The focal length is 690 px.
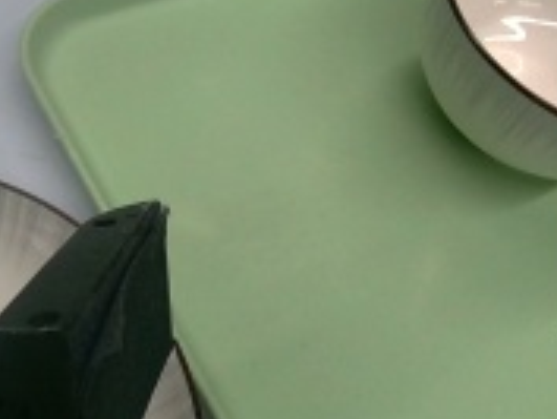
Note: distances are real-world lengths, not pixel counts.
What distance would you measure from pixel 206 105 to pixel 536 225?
0.140 meters

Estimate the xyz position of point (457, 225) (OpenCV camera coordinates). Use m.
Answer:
(0.070, 0.006, 0.263)

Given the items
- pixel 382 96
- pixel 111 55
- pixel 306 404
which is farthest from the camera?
pixel 382 96

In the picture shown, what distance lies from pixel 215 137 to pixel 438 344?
0.364 ft

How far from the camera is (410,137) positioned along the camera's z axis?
27.9 centimetres

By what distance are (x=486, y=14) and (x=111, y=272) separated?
25.3 centimetres

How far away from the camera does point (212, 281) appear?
23.0 cm

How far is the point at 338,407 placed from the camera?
8.59 inches

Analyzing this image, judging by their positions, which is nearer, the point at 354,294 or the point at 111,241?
the point at 111,241

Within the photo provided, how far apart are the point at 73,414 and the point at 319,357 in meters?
0.161

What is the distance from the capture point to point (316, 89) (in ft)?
0.918

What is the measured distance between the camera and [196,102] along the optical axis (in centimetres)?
26.4

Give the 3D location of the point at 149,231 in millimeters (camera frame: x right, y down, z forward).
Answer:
(-17, 3, 93)

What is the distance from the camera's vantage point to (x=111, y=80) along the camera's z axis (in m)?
0.260

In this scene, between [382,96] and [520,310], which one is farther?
[382,96]

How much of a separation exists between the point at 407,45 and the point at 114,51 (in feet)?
0.416

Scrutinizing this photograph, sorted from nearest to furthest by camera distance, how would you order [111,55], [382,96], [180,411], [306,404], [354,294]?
[180,411] → [306,404] → [354,294] → [111,55] → [382,96]

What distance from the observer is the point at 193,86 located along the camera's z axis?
26.6 centimetres

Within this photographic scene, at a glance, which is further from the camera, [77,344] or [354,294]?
[354,294]

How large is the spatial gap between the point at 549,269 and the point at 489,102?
7.8cm

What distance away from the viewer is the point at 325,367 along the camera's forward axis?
0.224 metres

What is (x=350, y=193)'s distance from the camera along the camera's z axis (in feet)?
0.850

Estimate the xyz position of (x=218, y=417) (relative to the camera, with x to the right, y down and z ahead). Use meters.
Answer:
(-0.017, 0.061, 0.200)
